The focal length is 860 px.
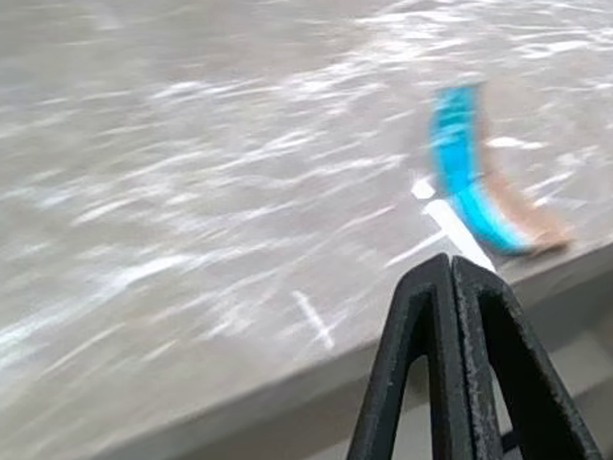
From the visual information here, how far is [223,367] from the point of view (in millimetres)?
412

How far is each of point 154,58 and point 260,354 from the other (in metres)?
0.231

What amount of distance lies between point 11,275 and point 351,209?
18.5cm

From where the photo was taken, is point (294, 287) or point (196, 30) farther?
point (196, 30)

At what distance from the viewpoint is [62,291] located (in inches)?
16.92

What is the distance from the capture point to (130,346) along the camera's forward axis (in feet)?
1.357

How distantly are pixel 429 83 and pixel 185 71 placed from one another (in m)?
0.161

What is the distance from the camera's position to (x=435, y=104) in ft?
1.871

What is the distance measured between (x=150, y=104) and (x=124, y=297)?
5.79 inches

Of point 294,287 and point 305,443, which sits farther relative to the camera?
point 305,443

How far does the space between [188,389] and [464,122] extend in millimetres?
230

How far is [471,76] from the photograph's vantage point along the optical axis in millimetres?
595

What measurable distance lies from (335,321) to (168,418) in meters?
0.100

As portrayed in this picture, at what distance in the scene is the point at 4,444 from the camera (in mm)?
371

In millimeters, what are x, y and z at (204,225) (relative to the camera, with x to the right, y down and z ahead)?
(-54, -2, 472)

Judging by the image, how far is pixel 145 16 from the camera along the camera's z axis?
1.930 ft

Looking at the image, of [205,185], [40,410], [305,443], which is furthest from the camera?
[305,443]

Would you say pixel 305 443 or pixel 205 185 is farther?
pixel 305 443

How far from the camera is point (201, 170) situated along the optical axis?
1.639ft

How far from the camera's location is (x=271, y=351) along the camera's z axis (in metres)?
0.422

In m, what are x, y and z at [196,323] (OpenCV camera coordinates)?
(-0.054, 0.047, 0.427)

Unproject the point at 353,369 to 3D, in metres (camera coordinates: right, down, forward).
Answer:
(0.026, 0.073, 0.441)

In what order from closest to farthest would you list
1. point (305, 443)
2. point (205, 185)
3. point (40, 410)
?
point (40, 410) → point (205, 185) → point (305, 443)
